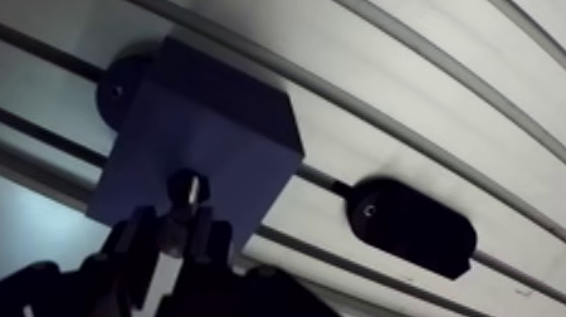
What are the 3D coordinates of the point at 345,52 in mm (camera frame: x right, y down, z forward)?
(34, -58, 256)

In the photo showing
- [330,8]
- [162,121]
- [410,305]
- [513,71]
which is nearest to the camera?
[162,121]

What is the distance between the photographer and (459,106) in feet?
0.91

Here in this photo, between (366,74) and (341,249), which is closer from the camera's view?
(366,74)

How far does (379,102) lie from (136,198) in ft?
0.47

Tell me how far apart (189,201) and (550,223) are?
293mm

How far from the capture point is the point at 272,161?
0.20m

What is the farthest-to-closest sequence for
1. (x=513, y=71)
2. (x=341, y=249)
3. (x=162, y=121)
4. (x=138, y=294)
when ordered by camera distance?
(x=341, y=249), (x=513, y=71), (x=162, y=121), (x=138, y=294)

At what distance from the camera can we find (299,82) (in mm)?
269

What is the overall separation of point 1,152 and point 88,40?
0.317 ft

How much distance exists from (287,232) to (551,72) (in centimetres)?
20.1

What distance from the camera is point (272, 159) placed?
20.4 cm

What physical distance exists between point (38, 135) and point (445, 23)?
0.25 meters

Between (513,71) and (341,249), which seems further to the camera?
(341,249)

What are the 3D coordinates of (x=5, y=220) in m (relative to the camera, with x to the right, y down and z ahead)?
(-0.179, 0.039, 0.273)

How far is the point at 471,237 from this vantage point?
12.23 inches

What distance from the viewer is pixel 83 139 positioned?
0.872 feet

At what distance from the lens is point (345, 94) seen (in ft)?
0.91

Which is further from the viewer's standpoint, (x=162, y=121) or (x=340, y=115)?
(x=340, y=115)

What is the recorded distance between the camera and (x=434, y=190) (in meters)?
0.30

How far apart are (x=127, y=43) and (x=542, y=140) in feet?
0.90

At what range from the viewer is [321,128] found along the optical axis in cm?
27.7

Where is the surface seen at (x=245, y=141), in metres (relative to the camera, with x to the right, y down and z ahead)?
(-0.015, -0.007, 0.199)
